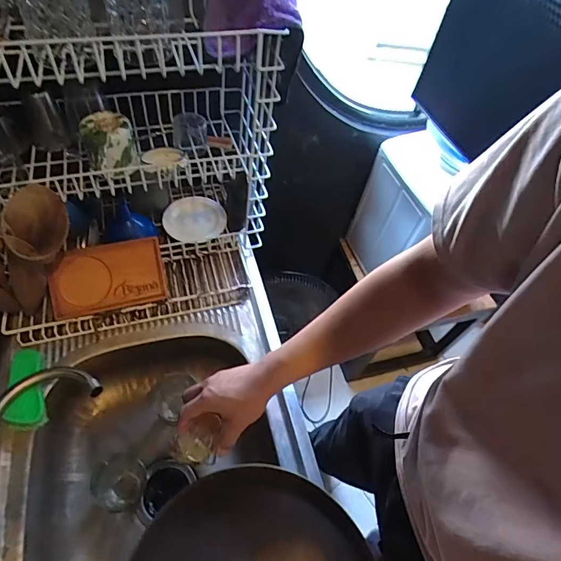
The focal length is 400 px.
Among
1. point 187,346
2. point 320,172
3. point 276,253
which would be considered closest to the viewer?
point 187,346

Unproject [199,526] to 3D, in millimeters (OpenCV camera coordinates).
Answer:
(-114, 338, 565)

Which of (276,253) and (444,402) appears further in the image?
(276,253)

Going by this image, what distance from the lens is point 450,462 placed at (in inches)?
14.42

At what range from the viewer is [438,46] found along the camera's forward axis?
77.9cm

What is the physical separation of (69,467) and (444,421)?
0.643 metres

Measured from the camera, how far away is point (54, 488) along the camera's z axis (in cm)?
67.2

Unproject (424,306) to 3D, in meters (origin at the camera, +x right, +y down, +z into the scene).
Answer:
(0.153, 0.027, 0.434)

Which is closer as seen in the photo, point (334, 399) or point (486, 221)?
point (486, 221)

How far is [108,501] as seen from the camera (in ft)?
2.083

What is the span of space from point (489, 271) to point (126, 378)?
0.686m

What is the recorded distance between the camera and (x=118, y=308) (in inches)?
28.10

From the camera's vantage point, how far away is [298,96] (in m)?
0.830

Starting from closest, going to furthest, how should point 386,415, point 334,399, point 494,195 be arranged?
point 494,195
point 386,415
point 334,399

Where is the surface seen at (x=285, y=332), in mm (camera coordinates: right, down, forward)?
(13, 150, 1188)

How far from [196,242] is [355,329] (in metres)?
0.438

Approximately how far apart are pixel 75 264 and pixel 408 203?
75.0 cm

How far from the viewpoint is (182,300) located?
2.432ft

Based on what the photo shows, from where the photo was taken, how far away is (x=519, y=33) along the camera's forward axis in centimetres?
81.5

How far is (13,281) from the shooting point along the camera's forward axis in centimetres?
63.0

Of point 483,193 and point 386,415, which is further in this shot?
point 386,415

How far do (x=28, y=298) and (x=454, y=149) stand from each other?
89.0 cm

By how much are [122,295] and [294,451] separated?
401mm
